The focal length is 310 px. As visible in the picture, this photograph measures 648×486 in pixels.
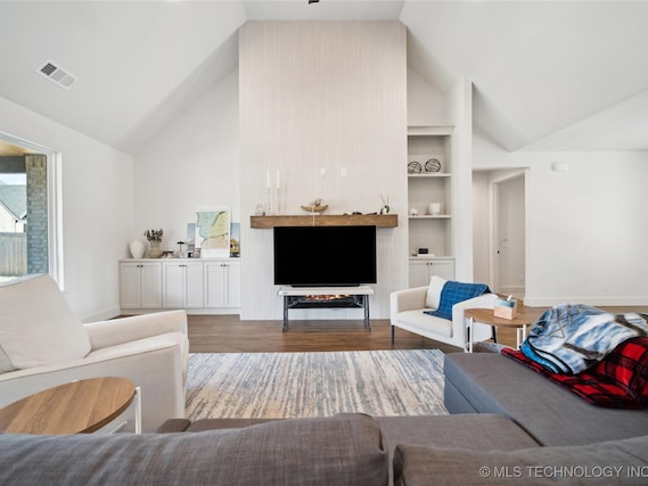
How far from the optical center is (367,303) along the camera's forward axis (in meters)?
4.11

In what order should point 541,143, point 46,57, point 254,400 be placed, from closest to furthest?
point 254,400
point 46,57
point 541,143

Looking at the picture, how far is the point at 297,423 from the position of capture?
0.53 metres

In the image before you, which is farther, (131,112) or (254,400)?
(131,112)

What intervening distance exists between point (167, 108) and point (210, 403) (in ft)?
14.3

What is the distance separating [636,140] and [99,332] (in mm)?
7018

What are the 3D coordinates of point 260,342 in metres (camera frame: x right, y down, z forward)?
(-0.73, 1.13, 3.60)

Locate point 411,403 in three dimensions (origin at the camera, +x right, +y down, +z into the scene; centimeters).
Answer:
(61, 112, 220)

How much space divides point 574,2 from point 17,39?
192 inches

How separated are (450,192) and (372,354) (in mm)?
2967

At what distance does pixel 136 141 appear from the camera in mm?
4968

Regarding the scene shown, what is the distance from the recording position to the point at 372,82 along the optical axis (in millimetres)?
4498

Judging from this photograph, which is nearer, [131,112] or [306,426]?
[306,426]

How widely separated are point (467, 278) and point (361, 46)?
3.61 m

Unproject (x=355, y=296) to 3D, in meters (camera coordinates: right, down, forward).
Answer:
(0.44, 0.74, 4.37)

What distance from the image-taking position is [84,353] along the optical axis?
1.85 meters

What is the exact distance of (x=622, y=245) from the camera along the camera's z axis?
17.1 feet

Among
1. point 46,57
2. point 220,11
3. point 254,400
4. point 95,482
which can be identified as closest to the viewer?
point 95,482

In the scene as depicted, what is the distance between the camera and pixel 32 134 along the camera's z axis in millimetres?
3364

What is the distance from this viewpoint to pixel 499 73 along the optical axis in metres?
3.95

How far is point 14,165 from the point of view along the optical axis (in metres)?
3.40

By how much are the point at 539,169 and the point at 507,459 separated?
5.97 meters

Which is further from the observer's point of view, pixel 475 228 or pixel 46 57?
pixel 475 228
